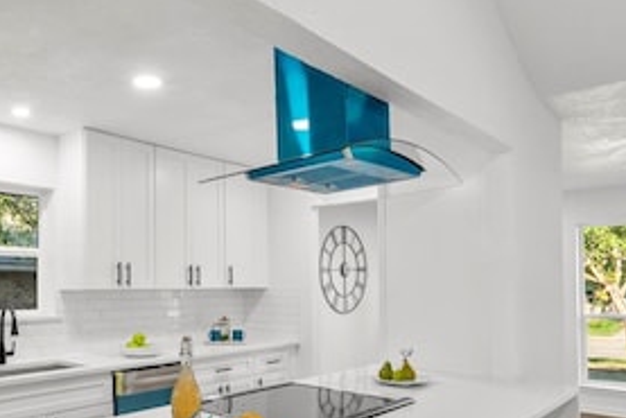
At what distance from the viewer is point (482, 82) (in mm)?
2641

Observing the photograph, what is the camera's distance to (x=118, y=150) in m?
4.02

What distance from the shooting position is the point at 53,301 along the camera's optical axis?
379cm

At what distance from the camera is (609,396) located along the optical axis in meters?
6.54

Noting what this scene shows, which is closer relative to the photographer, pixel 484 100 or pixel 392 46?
pixel 392 46

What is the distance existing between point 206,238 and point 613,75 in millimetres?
2897

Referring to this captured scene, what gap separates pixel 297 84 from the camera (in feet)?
7.36

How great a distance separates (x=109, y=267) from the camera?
386 cm

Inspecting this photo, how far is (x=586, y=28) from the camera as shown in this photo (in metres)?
2.86

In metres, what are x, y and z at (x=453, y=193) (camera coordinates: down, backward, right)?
(-0.06, -3.13, 0.65)

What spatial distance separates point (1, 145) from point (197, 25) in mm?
1932

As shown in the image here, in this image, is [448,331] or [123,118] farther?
[123,118]

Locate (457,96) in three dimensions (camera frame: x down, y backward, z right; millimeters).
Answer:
(-405, -2407, 500)

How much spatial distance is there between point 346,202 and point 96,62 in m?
3.06

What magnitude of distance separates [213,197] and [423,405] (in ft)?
9.65

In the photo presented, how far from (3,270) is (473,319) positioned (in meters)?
2.87

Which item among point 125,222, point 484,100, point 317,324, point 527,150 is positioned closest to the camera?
point 484,100

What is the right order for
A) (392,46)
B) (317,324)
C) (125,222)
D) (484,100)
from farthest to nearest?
1. (317,324)
2. (125,222)
3. (484,100)
4. (392,46)

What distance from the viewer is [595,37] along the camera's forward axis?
9.47 ft

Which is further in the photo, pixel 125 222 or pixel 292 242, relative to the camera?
pixel 292 242

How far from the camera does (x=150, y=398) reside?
360 cm

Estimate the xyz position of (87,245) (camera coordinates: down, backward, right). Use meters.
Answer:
(0.24, -3.71, -1.53)

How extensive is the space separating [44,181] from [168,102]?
1159 millimetres
